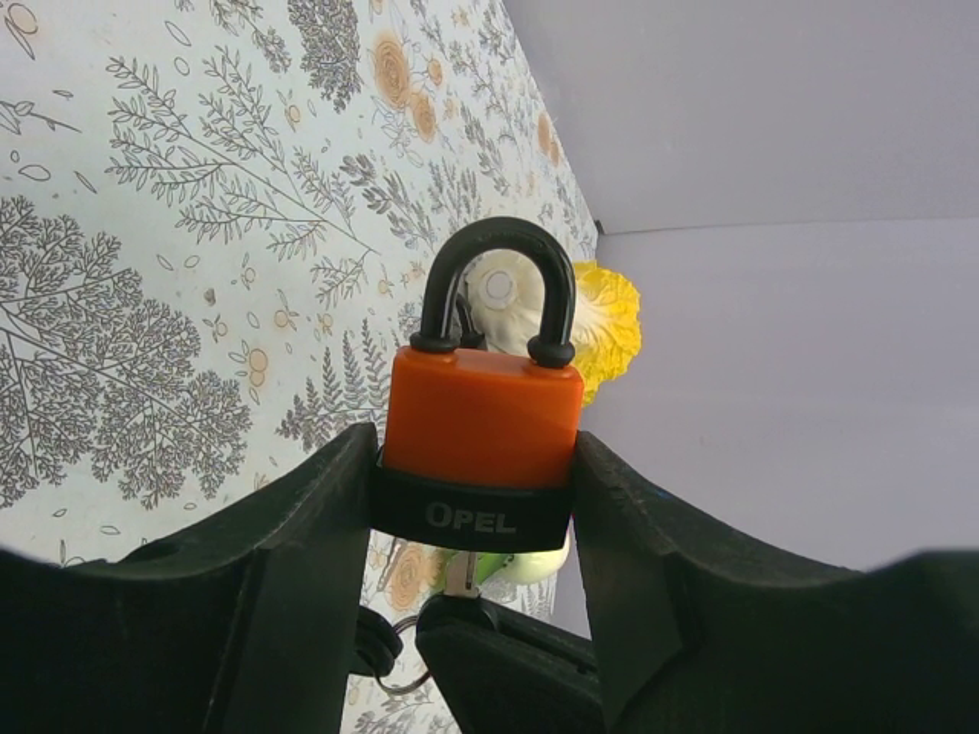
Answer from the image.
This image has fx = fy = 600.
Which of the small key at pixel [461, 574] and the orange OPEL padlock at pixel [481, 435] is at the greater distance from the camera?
The small key
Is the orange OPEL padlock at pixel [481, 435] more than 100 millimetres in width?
No
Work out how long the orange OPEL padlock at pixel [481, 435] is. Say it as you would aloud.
Seventy millimetres
